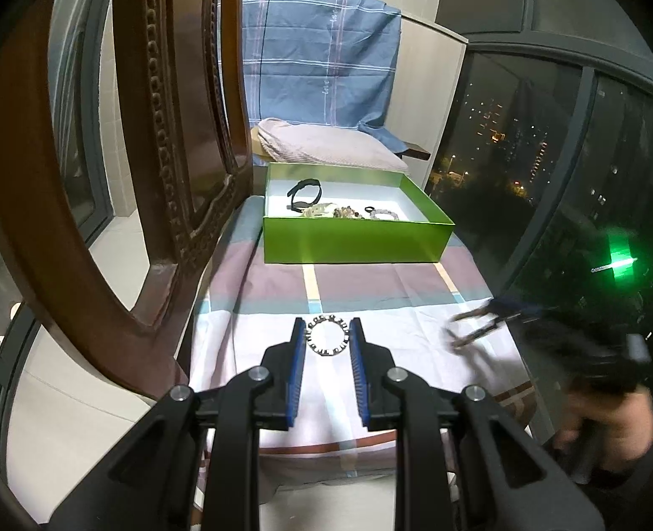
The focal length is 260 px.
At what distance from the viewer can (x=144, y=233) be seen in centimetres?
16.3

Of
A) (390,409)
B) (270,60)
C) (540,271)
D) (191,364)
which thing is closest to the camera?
(390,409)

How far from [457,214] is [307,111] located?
0.862 metres

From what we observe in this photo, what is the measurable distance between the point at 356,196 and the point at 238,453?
0.511 m

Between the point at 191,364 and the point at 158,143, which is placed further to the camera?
the point at 191,364

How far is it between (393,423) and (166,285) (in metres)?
0.171

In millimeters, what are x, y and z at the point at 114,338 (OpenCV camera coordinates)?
(-109, 38, 96)

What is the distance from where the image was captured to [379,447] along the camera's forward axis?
0.185 m

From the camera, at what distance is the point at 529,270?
0.702 meters

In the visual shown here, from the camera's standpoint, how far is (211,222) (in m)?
0.250

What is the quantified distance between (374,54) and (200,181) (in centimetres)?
110.1

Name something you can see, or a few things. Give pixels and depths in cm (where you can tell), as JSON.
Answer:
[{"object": "pink cushion", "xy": [326, 144], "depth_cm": 56.7}, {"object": "green box", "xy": [355, 241], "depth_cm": 34.0}, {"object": "checked tablecloth", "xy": [368, 287], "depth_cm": 33.4}, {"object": "small silver link bracelet", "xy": [328, 335]}, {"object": "blue checked cloth", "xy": [318, 64], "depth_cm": 86.0}, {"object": "black band", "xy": [306, 194]}]

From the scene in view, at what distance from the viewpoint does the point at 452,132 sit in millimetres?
1126

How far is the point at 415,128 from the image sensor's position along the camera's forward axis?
3.703 ft

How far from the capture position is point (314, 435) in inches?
7.28

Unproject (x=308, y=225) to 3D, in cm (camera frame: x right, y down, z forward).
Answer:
(-2.1, -4.9, 31.2)

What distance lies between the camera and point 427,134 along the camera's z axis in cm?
115.6

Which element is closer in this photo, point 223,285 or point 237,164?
point 223,285
